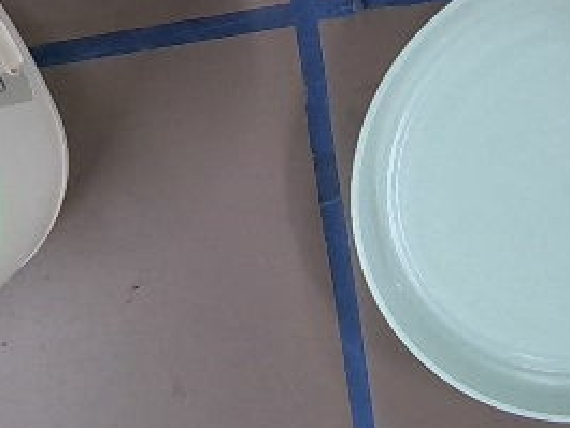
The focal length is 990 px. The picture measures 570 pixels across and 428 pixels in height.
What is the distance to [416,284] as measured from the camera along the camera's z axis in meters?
0.439

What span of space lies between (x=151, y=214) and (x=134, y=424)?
0.101 metres

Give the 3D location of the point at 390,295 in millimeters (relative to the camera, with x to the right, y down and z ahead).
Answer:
(46, 35, 435)

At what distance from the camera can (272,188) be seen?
446 mm

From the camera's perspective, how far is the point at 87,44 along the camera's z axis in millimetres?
434

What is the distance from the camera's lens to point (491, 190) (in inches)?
17.17

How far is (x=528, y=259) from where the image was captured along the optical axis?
1.452 feet

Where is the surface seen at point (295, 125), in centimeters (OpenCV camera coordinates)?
(0.5, -3.9, 44.1)

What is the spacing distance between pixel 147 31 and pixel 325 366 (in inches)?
6.80

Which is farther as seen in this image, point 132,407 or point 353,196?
point 132,407

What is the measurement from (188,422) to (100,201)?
112mm

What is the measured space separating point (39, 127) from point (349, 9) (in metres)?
0.145

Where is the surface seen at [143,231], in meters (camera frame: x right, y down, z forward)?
(-0.064, 0.008, 0.450)

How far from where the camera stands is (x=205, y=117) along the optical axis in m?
0.440

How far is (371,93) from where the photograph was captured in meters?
0.438

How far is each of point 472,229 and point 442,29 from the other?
0.089 m

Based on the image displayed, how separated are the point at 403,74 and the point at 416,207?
0.193ft

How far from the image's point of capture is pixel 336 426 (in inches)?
18.37

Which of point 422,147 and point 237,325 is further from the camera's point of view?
point 237,325

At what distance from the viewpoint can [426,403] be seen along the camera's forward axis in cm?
46.4
